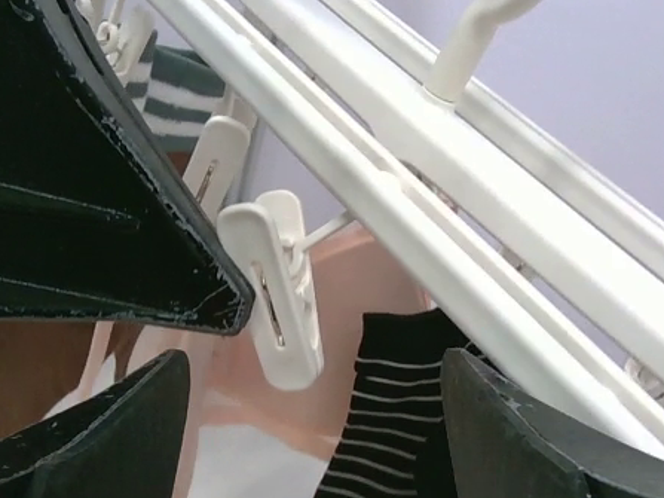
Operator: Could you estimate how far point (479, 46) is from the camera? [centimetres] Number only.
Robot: 18.1
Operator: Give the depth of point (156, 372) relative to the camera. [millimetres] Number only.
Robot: 121
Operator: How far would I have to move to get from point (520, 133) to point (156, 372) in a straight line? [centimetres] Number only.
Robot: 16.0
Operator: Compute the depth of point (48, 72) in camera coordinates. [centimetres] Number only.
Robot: 10.5
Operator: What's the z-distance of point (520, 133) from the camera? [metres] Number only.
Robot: 0.218
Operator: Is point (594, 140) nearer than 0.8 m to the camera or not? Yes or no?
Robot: yes
